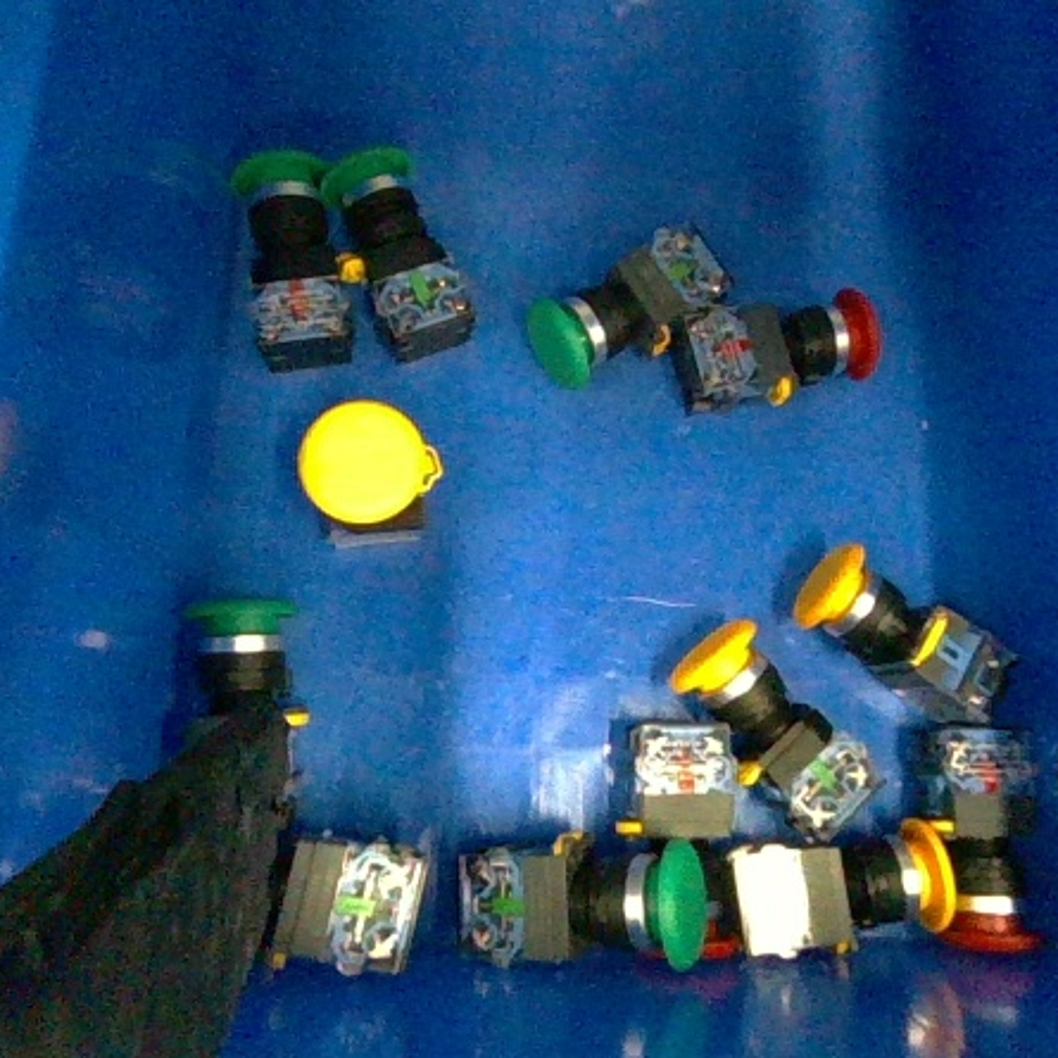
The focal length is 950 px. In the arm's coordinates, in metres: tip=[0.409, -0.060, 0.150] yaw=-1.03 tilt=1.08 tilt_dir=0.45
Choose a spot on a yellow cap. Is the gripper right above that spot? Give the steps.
Yellow cap: pixel (362, 457)
Going straight down, the gripper lands at: (465, 969)
Offset right in the picture ≈ -0.048 m
Offset up in the picture ≈ 0.134 m
Picture right, in the arm's axes = (cos(yaw), sin(yaw)) = (cos(-1.03), sin(-1.03)) = (0.515, -0.857)
Picture up, in the arm's axes = (-sin(yaw), cos(yaw)) = (0.857, 0.515)
Move = offset right × picture right + offset up × picture up = -0.048 × (0.515, -0.857) + 0.134 × (0.857, 0.515) = (0.090, 0.110) m
New position = tip + move = (0.409, -0.060) + (0.090, 0.110) = (0.499, 0.050) m
Length of the move = √(0.090² + 0.110²) = 0.142 m
Lined up (within 0.02 m)? 0.142 ≥ 0.02, so no
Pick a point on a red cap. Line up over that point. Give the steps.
Red cap: pixel (854, 331)
Going straight down, the gripper lands at: (465, 969)
Offset right in the picture ≈ 0.132 m
Offset up in the picture ≈ 0.230 m
Picture right, in the arm's axes = (cos(yaw), sin(yaw)) = (cos(-1.03), sin(-1.03)) = (0.515, -0.857)
Picture up, in the arm's axes = (-sin(yaw), cos(yaw)) = (0.857, 0.515)
Move = offset right × picture right + offset up × picture up = 0.132 × (0.515, -0.857) + 0.230 × (0.857, 0.515) = (0.265, 0.005) m
New position = tip + move = (0.409, -0.060) + (0.265, 0.005) = (0.674, -0.055) m
Length of the move = √(0.265² + 0.005²) = 0.265 m
Lined up before the move (within 0.02 m)? 0.265 ≥ 0.02, so no
